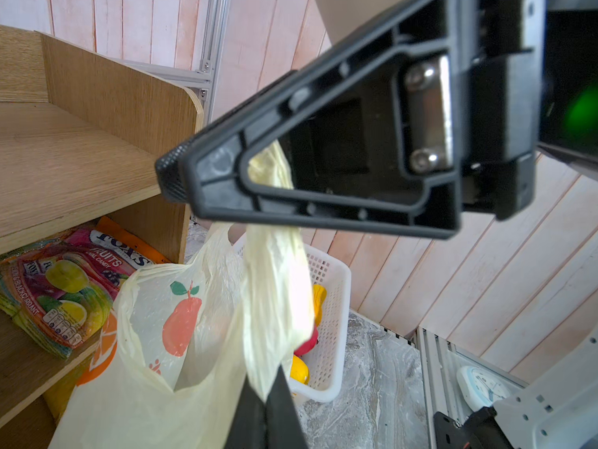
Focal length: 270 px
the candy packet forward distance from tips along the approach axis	15.8 cm.
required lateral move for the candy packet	Left.
